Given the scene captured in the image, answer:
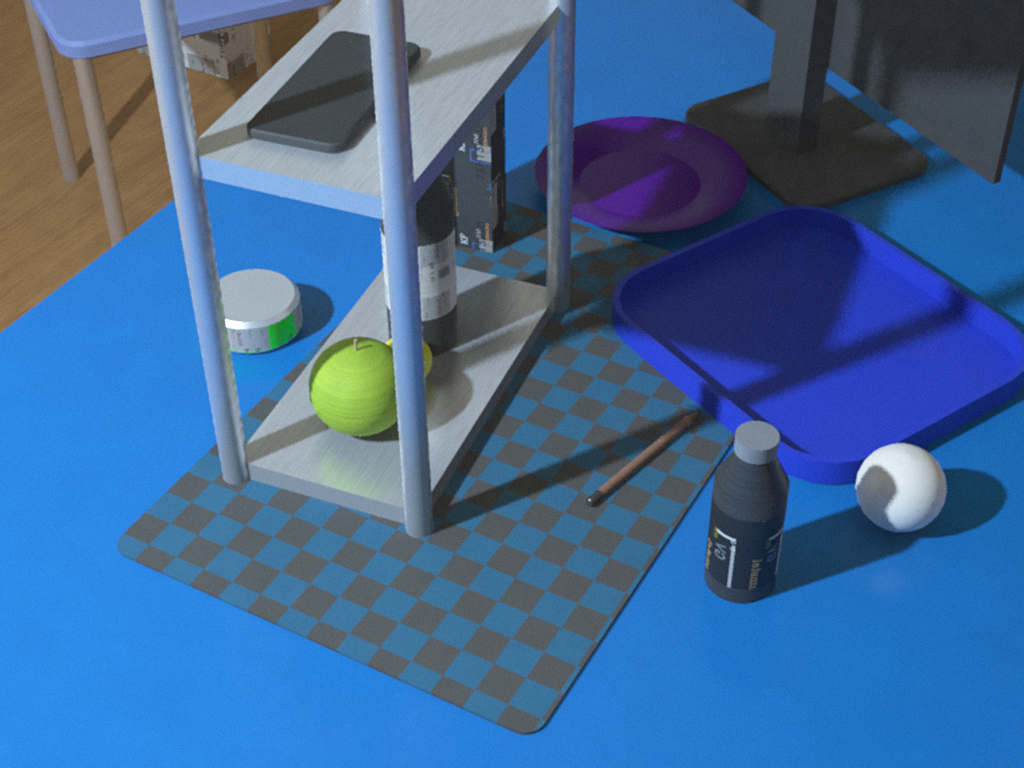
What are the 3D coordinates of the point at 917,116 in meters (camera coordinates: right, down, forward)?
(0.372, -0.245, 1.443)

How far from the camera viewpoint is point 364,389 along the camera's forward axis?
1208mm

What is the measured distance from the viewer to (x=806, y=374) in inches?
52.51

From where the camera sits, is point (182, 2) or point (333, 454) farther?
point (182, 2)

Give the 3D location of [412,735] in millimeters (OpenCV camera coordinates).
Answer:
(-67, 237, 1059)

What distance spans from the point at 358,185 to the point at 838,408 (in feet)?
1.592

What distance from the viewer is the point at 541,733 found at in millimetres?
1059

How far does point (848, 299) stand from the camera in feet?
4.636

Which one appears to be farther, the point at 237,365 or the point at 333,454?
the point at 237,365

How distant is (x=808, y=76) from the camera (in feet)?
5.026

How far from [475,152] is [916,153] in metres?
0.477

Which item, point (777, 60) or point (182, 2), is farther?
point (182, 2)

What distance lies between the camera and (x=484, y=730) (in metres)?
1.061

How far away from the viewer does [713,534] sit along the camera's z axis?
112.3cm

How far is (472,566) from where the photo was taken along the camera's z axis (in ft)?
3.846

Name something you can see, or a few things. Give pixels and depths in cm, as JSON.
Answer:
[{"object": "tray", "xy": [819, 338], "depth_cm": 137.1}, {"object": "bottle", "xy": [747, 517], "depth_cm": 108.9}]

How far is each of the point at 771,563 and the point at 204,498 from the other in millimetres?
440

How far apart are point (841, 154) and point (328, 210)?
20.42 inches
